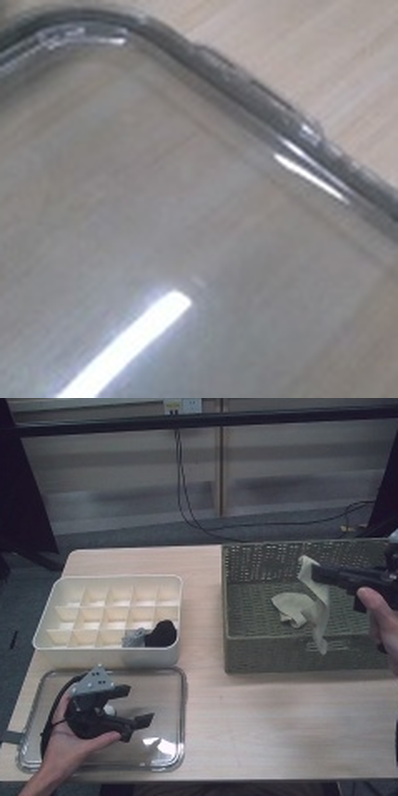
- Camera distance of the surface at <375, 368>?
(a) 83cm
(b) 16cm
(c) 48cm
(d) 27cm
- b
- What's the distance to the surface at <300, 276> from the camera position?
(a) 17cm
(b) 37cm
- a
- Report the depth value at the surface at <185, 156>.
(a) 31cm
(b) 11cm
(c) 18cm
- c
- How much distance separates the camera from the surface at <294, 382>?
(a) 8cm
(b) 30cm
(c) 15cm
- c
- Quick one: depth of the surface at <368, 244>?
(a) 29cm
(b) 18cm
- b
